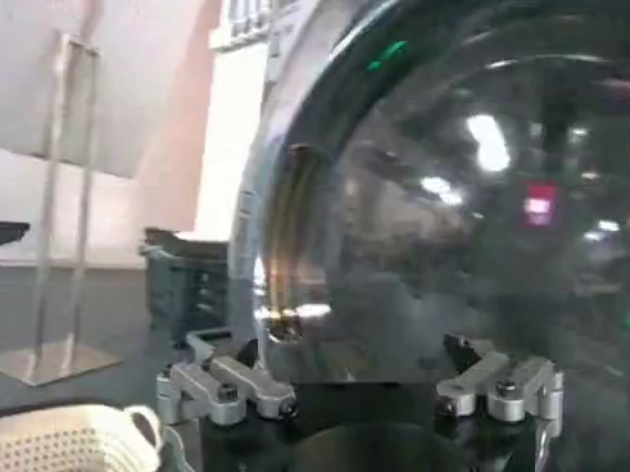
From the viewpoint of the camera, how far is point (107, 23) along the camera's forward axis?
5.716 feet

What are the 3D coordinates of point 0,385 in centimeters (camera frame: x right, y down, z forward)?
(-88.8, 42.3, 122.5)

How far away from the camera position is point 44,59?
1.564 metres

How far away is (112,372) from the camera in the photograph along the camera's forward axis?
4.460 feet

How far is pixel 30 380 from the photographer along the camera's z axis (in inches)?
49.72

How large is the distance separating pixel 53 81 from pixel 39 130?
0.187 meters

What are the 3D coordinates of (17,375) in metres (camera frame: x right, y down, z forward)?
(-0.889, 0.417, 1.294)

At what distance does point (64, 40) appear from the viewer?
1602mm

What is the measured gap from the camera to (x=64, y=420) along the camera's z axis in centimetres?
69.8

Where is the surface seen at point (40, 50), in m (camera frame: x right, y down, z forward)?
(-0.967, -0.652, 1.544)

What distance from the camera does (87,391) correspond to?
1.209 meters

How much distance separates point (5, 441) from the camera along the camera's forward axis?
0.656 metres

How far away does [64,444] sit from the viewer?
0.696 meters
